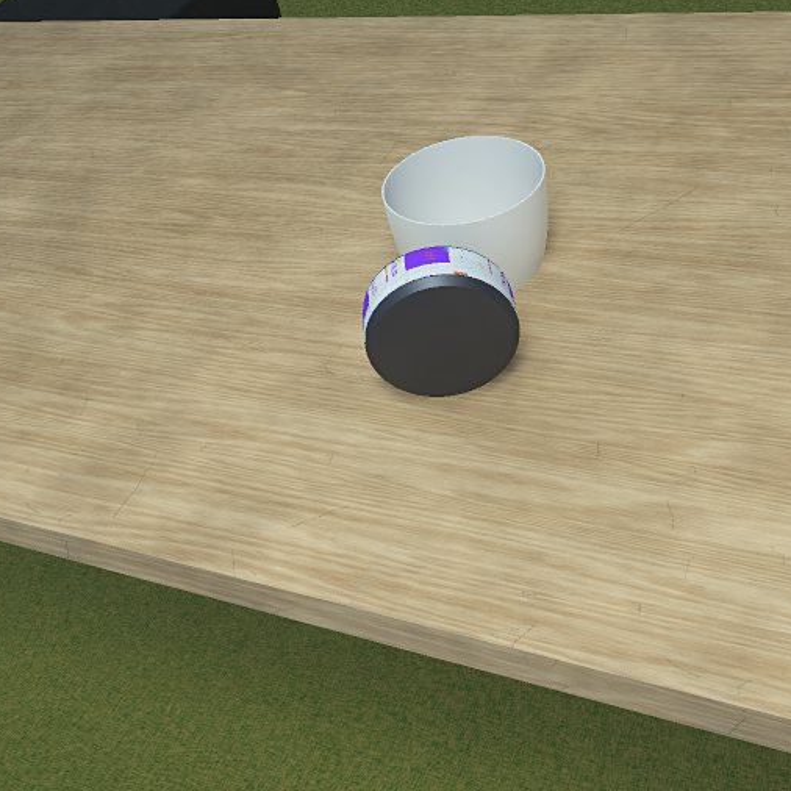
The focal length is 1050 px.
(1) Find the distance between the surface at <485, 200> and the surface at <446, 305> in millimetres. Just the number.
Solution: 182
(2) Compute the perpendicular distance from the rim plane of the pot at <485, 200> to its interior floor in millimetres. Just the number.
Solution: 62
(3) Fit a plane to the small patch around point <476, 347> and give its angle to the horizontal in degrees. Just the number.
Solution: 90
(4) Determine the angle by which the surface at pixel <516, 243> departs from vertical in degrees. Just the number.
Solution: 4
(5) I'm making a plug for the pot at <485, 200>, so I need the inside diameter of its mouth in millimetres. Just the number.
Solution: 100
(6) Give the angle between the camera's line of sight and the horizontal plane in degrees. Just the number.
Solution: 41
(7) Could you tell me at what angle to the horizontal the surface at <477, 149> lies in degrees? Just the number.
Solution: 89
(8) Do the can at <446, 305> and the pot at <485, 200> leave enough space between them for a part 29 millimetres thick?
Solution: Yes.
